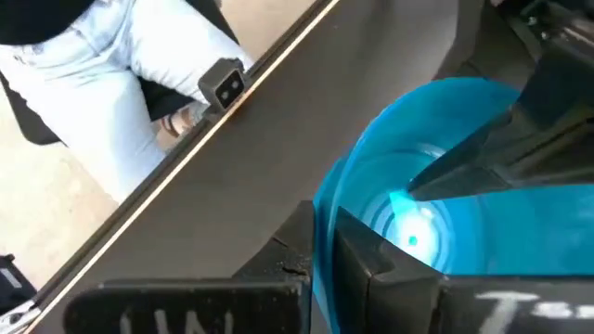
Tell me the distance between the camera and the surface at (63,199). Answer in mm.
1109 mm

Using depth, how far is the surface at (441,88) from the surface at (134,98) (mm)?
651 mm

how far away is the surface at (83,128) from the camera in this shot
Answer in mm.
565 mm

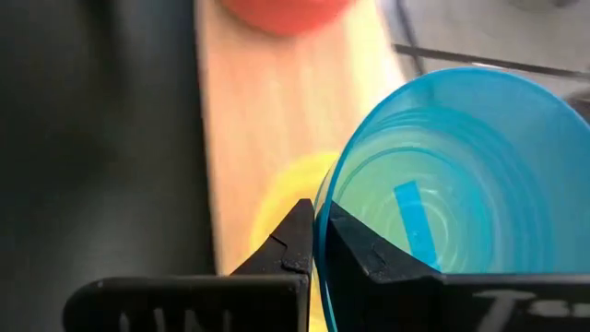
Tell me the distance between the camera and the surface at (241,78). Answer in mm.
258 mm

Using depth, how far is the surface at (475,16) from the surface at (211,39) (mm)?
2588 mm

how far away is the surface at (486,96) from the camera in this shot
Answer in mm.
127 mm

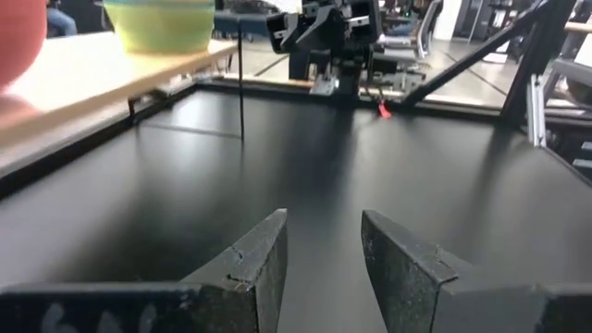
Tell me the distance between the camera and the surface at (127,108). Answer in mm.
545 mm

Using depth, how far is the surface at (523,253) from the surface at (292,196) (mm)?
243 mm

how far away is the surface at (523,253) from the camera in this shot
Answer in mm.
292 mm

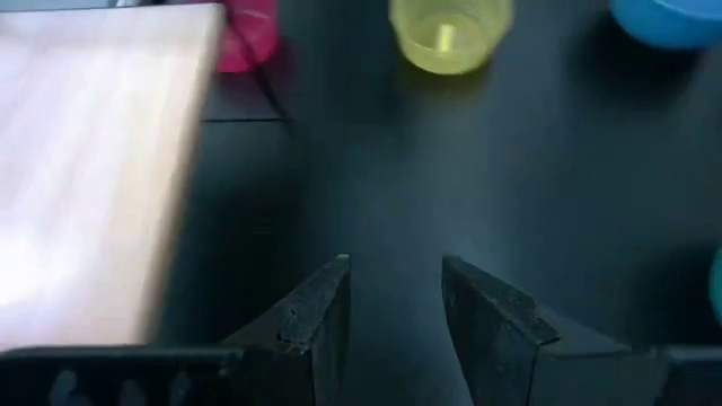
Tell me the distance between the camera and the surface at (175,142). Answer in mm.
232 mm

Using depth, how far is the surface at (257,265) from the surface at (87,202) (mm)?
156 mm

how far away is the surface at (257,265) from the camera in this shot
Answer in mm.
351 mm

